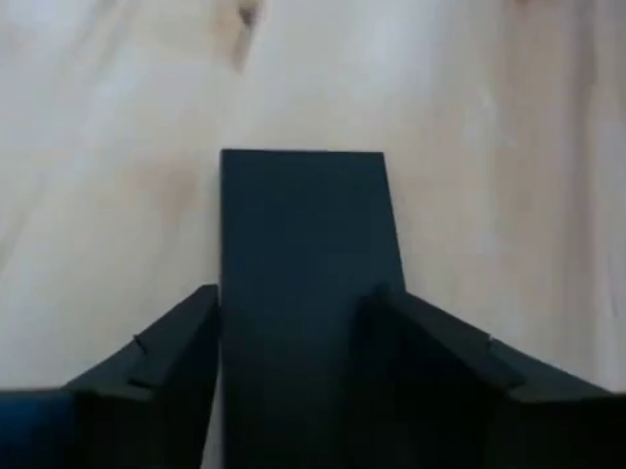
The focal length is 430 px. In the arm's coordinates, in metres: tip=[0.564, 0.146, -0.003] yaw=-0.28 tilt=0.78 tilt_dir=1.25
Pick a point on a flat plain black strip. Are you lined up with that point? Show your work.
Flat plain black strip: at (304, 266)
Going straight down, the gripper lands at: (303, 309)
Offset right in the image ≈ -0.001 m
Offset up in the image ≈ 0.009 m
Image right, in the arm's axes = (cos(yaw), sin(yaw)) = (cos(-0.28), sin(-0.28)) = (0.961, -0.276)
Image up, in the arm's axes = (-sin(yaw), cos(yaw)) = (0.276, 0.961)
Move = offset right × image right + offset up × image up = -0.001 × (0.961, -0.276) + 0.009 × (0.276, 0.961) = (0.002, 0.009) m
New position = tip + move = (0.564, 0.146) + (0.002, 0.009) = (0.566, 0.155) m
Distance to move = √(0.002² + 0.009²) = 0.009 m
Lined up (within 0.02 m)? 0.009 < 0.02, so yes
